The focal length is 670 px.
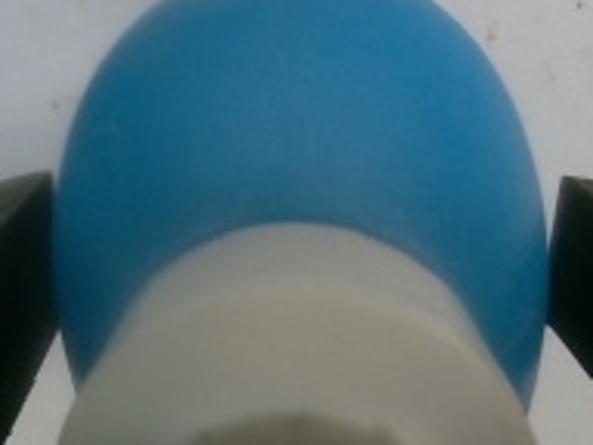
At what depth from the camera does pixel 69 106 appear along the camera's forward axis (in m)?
0.222

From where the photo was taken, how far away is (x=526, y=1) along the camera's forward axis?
21.2 cm

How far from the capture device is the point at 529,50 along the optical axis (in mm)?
218

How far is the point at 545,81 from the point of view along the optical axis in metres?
0.221

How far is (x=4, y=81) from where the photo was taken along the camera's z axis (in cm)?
21.9

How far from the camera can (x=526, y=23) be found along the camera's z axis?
0.215 metres
